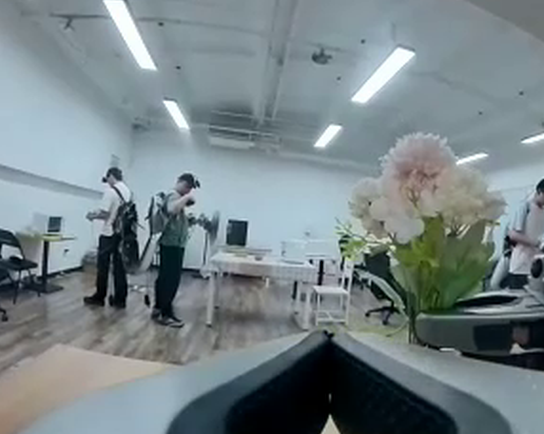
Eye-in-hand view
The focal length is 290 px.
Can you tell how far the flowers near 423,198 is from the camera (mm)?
About 189 mm
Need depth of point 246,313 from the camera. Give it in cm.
About 367.8 cm
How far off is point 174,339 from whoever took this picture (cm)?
About 265.1 cm
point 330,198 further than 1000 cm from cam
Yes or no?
No
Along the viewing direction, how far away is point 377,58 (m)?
About 3.308 m
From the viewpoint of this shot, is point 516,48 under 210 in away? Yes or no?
Yes
